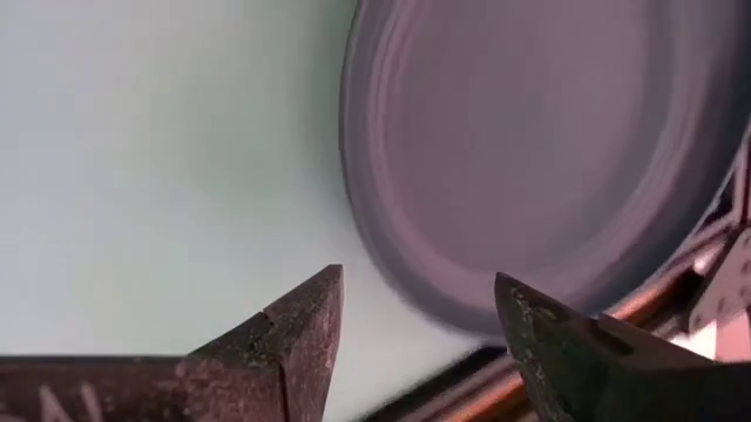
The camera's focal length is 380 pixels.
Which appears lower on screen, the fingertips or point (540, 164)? The fingertips.
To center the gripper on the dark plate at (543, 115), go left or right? Right.
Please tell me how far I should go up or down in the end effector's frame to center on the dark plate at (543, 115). 37 mm up.
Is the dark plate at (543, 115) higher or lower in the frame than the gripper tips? Higher.
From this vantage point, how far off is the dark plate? About 174 mm.
